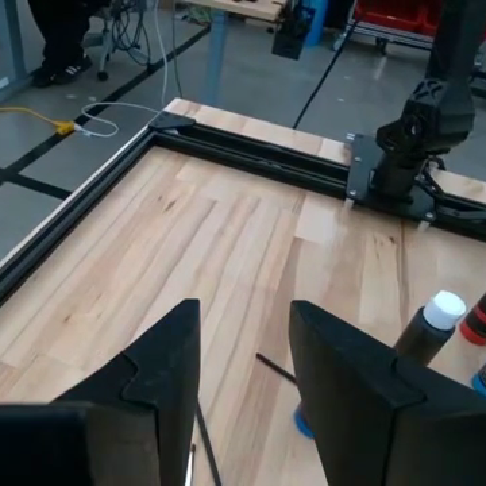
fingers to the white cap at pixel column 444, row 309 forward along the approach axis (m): 0.228
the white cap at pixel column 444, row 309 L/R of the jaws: right
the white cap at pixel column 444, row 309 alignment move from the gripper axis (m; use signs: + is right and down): (0.187, 0.118)
